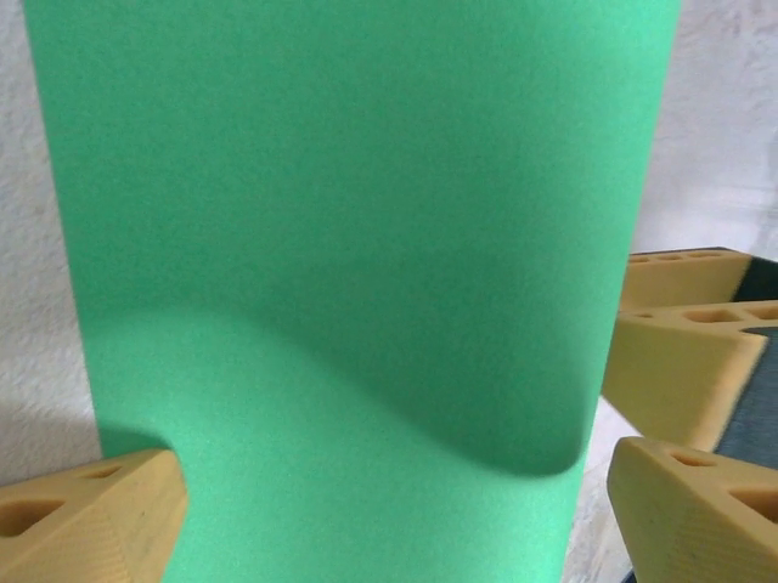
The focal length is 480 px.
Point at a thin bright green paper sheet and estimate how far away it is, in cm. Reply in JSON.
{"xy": [349, 213], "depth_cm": 8.6}
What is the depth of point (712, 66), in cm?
22.0
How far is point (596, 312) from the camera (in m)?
0.10
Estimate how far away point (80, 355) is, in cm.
7.7
